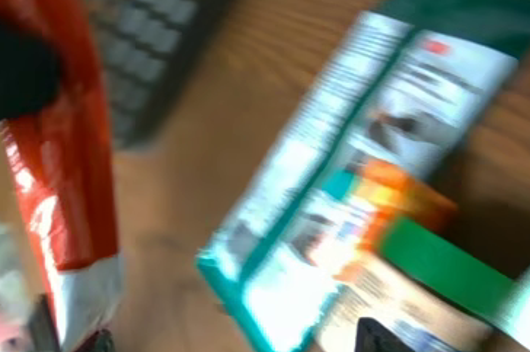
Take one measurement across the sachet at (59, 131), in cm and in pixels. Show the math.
Physical span: about 2.9 cm
Edges: (5, 145), (108, 120)
Apparent span = sqrt((108 - 5)^2 + (145 - 120)^2) = 106 px
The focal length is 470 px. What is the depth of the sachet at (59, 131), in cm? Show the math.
Distance = focal length * physical span / apparent span = 470 * 2.9 / 106 = 12.9 cm
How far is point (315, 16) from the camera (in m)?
0.43
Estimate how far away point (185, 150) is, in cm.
52.7
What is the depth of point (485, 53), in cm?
29.3
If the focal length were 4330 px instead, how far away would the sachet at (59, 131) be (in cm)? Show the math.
Distance = focal length * physical span / apparent span = 4330 * 2.9 / 106 = 118.5 cm
